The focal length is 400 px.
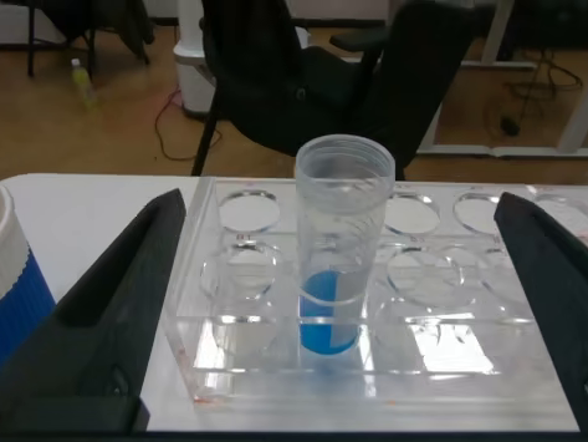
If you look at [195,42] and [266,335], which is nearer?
[266,335]

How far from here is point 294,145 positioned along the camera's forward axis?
0.88 meters

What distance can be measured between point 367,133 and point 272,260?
0.62 m

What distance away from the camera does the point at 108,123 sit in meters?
1.82

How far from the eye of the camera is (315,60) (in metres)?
1.13

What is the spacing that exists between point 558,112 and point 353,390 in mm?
2218

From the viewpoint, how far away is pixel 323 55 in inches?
46.70

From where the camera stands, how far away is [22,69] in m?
2.27

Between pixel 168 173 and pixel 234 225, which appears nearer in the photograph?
pixel 234 225

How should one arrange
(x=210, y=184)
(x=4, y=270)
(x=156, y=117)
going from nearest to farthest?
1. (x=4, y=270)
2. (x=210, y=184)
3. (x=156, y=117)

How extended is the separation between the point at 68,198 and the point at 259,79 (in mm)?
634

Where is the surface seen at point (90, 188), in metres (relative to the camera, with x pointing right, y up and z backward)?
(-0.152, 0.024, -0.305)

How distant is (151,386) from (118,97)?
210.7 cm

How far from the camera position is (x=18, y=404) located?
73 millimetres

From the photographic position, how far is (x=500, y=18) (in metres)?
2.13

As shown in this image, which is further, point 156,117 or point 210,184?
point 156,117

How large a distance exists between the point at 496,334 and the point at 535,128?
1937 mm

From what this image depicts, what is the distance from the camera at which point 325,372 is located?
0.633 ft

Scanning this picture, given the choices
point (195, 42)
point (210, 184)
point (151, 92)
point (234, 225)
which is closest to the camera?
point (210, 184)

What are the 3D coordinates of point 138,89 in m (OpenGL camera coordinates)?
(-0.797, 0.677, -2.085)

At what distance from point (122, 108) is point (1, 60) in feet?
3.46

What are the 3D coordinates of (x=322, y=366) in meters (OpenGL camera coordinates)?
(0.014, -0.071, -0.194)

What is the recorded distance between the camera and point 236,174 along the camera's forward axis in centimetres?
153.9
